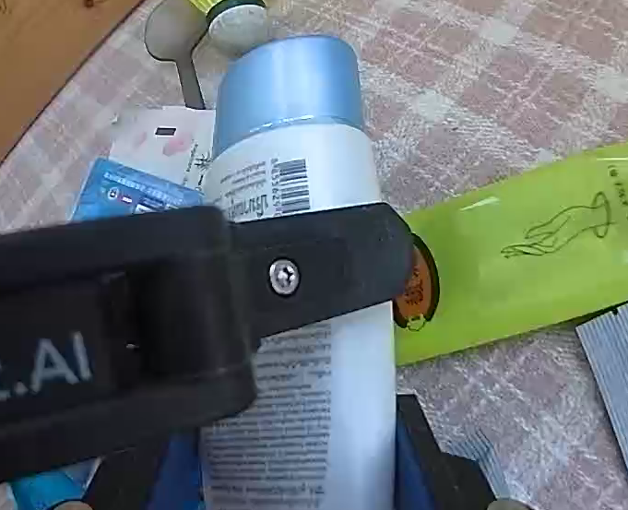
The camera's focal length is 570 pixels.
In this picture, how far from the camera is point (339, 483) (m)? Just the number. 0.096
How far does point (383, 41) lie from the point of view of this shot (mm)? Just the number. 205
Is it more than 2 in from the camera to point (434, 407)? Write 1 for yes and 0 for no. 1
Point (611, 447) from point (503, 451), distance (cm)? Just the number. 2.8
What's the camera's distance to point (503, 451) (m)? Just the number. 0.132
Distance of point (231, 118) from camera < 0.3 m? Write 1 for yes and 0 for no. 1
